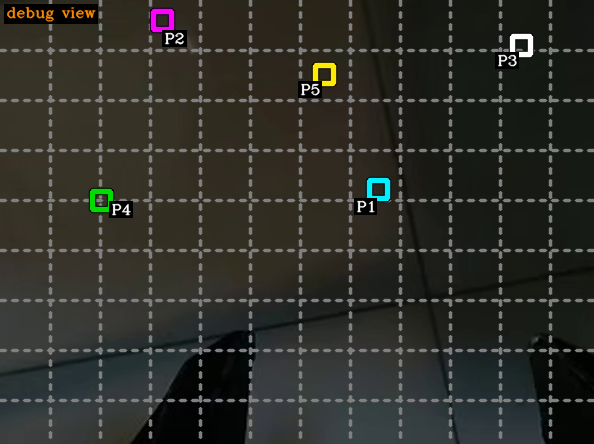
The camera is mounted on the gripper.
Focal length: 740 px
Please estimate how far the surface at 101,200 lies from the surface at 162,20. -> 25.4 cm
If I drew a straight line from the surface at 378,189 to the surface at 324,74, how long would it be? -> 17.5 cm
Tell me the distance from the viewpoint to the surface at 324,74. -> 91.3 cm
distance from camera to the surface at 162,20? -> 95.4 cm
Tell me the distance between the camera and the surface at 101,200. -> 86.7 cm
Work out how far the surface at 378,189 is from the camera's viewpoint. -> 83.5 cm
